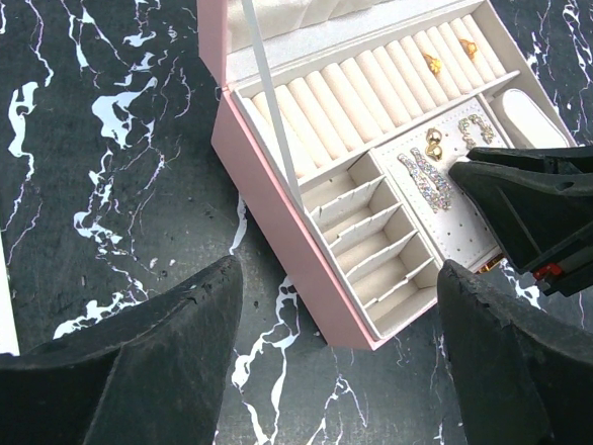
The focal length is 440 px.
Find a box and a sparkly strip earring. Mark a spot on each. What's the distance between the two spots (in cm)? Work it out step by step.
Box: pixel (384, 73), depth ≈ 30.5 cm
Sparkly strip earring: pixel (429, 169), depth ≈ 28.9 cm
Offset in the image plane ≈ 7.5 cm
Depth offset = 30.5 − 28.9 = 1.6 cm
Straight-line distance = √(offset in the image plane² + depth offset²) = √(7.5² + 1.6²) = 7.7 cm
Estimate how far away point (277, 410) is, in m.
0.29
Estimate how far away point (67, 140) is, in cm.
28.4
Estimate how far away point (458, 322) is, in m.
0.12
